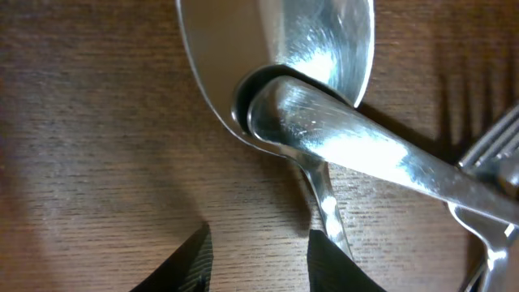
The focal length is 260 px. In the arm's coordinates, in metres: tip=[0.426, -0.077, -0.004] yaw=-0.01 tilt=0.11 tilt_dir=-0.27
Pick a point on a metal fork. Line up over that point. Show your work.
Metal fork: at (495, 148)
Going straight down, the gripper lands at: (255, 233)
Error right in the image ≈ 0.080 m
Error up in the image ≈ 0.035 m
Image right, in the arm's axes = (cos(yaw), sin(yaw)) = (cos(-0.01), sin(-0.01)) = (1.000, -0.010)
Image up, in the arm's axes = (-sin(yaw), cos(yaw)) = (0.010, 1.000)
Move = error right × image right + error up × image up = 0.080 × (1.000, -0.010) + 0.035 × (0.010, 1.000) = (0.080, 0.034) m
New position = tip + move = (0.426, -0.077) + (0.080, 0.034) = (0.506, -0.043) m
Length of the move = √(0.080² + 0.034²) = 0.087 m
Lined up before the move (within 0.02 m)? 0.087 ≥ 0.02, so no
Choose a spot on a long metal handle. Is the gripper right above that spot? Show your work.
Long metal handle: at (302, 121)
Going straight down, the gripper lands at: (255, 233)
Error right in the image ≈ 0.013 m
Error up in the image ≈ 0.048 m
Image right, in the arm's axes = (cos(yaw), sin(yaw)) = (cos(-0.01), sin(-0.01)) = (1.000, -0.010)
Image up, in the arm's axes = (-sin(yaw), cos(yaw)) = (0.010, 1.000)
Move = error right × image right + error up × image up = 0.013 × (1.000, -0.010) + 0.048 × (0.010, 1.000) = (0.013, 0.048) m
New position = tip + move = (0.426, -0.077) + (0.013, 0.048) = (0.439, -0.029) m
Length of the move = √(0.013² + 0.048²) = 0.050 m
Lined up (within 0.02 m)? 0.050 ≥ 0.02, so no
